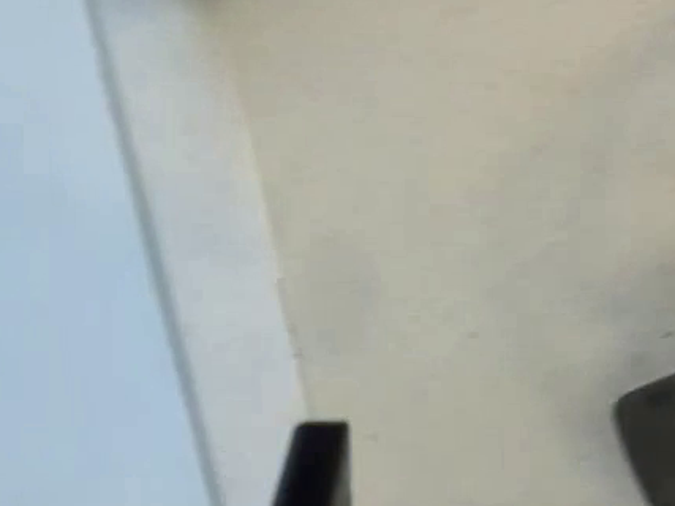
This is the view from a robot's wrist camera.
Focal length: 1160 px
What's the camera's distance to the surface at 645,294? [millimetres] 705 millimeters
Who is nearer to the camera, the surface at 204,332 or the surface at 588,26? the surface at 588,26
What's the range from the camera to the surface at 135,141? [millimetres] 938 millimeters
What's the distance to the surface at 299,163 from the camera position? [millimetres] 902 millimeters
what is distance of the surface at 312,27 to the camera
[millimetres] 874 millimeters
Give me the direct distance from the surface at 299,163 to the surface at 422,290. [millimetres] 149 millimeters
Please tell me the depth of the surface at 422,290 as seen from the camera. [millimetres] 831 millimeters
